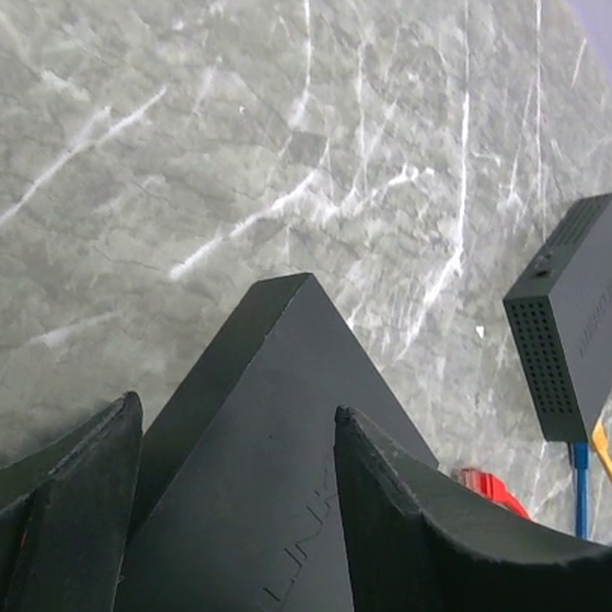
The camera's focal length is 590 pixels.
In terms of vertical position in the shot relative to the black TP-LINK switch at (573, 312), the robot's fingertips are further down.
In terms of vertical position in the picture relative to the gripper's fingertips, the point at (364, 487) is further down.
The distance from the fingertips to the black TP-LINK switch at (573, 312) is 26.8 centimeters.
